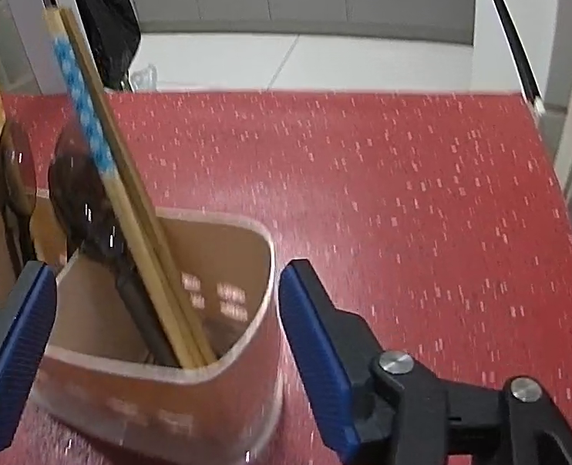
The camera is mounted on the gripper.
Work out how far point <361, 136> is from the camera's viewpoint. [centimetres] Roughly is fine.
Point <361, 136> is at a depth of 46 cm.
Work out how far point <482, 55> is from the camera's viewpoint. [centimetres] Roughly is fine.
Point <482, 55> is at a depth of 109 cm.
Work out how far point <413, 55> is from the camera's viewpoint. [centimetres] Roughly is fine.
Point <413, 55> is at a depth of 175 cm.
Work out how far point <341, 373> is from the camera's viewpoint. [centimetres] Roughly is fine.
Point <341, 373> is at a depth of 9 cm.
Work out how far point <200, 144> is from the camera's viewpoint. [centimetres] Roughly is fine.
Point <200, 144> is at a depth of 47 cm.
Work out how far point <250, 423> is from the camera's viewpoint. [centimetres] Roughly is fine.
Point <250, 423> is at a depth of 21 cm.
